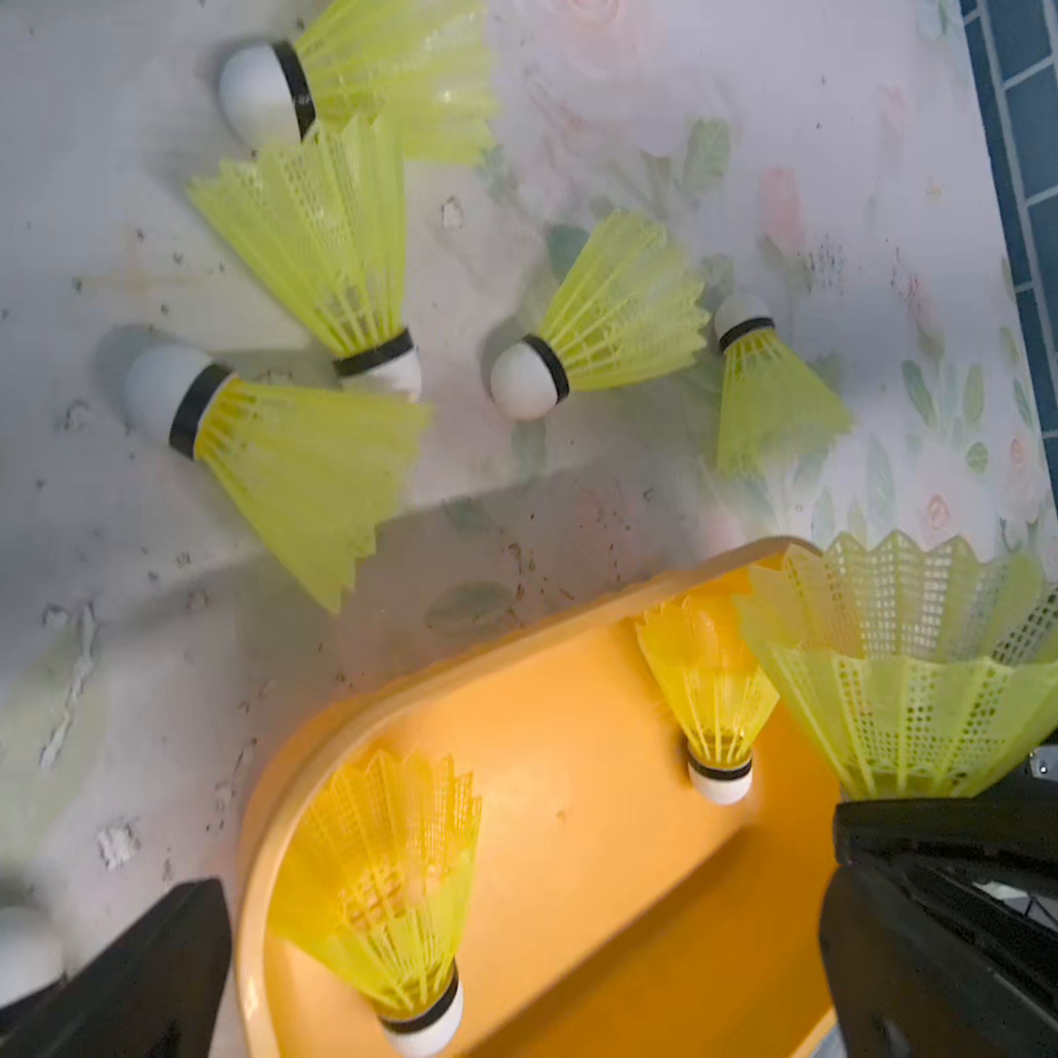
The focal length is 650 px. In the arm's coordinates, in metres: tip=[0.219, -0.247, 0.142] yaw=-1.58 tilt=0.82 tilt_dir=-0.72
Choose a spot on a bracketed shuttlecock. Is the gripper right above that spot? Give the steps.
Bracketed shuttlecock: pixel (308, 455)
Going straight down, the gripper lands at: (283, 731)
Gap right in the image ~ -0.006 m (measured parallel to the ground, though from here the point appears right of the landing spot)
Gap up in the image ~ 0.075 m
Image right, in the arm's axes = (cos(yaw), sin(yaw)) = (cos(-1.58), sin(-1.58)) = (-0.009, -1.000)
Image up, in the arm's axes = (-sin(yaw), cos(yaw)) = (1.000, -0.009)
Move = gap right * image right + gap up * image up = -0.006 * (-0.009, -1.000) + 0.075 * (1.000, -0.009) = (0.075, 0.005) m
New position = tip + move = (0.219, -0.247) + (0.075, 0.005) = (0.294, -0.242) m
Length of the move = sqrt(0.075**2 + 0.005**2) = 0.075 m
Lined up (within 0.02 m)? 0.075 >= 0.02, so no
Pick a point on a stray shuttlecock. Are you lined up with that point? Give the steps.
Stray shuttlecock: pixel (392, 55)
Going straight down, the gripper lands at: (283, 731)
Gap right in the image ~ 0.014 m
Gap up in the image ~ 0.192 m
Image right, in the arm's axes = (cos(yaw), sin(yaw)) = (cos(-1.58), sin(-1.58)) = (-0.009, -1.000)
Image up, in the arm's axes = (-sin(yaw), cos(yaw)) = (1.000, -0.009)
Move = gap right * image right + gap up * image up = 0.014 * (-0.009, -1.000) + 0.192 * (1.000, -0.009) = (0.192, -0.016) m
New position = tip + move = (0.219, -0.247) + (0.192, -0.016) = (0.411, -0.263) m
Length of the move = sqrt(0.192**2 + (-0.016)**2) = 0.193 m
Lined up (within 0.02 m)? 0.193 >= 0.02, so no
